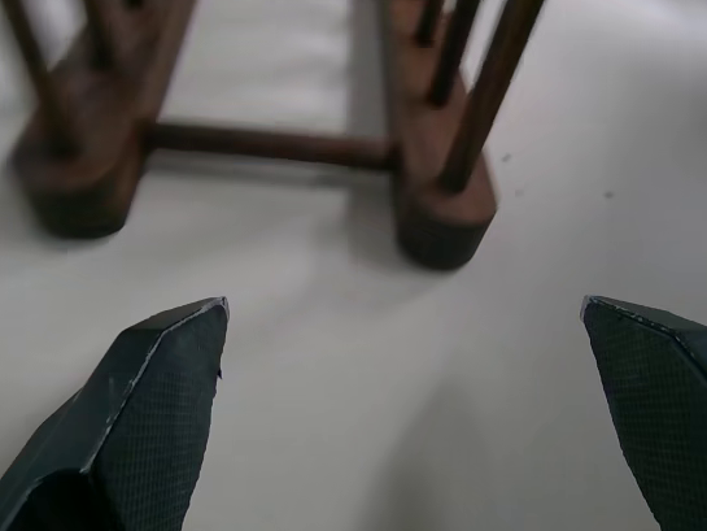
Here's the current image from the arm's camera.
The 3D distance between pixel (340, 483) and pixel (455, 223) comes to 70 mm.
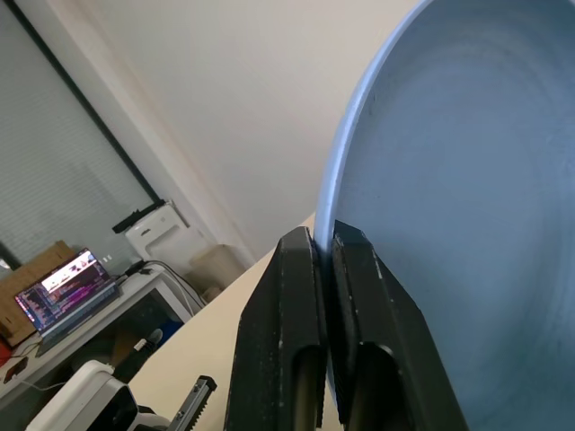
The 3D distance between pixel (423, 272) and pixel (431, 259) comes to 7 mm.
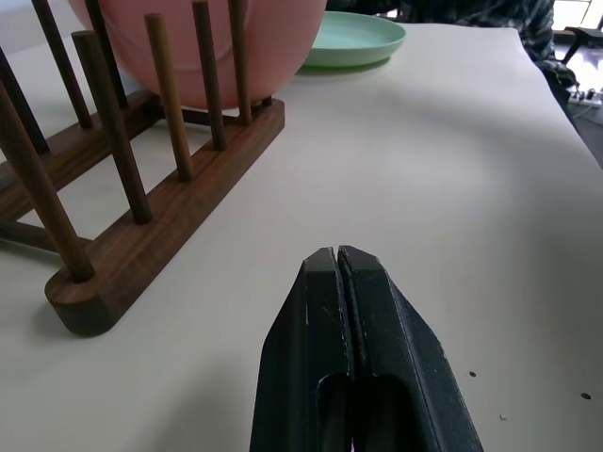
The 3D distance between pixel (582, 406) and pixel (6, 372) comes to 217 mm.
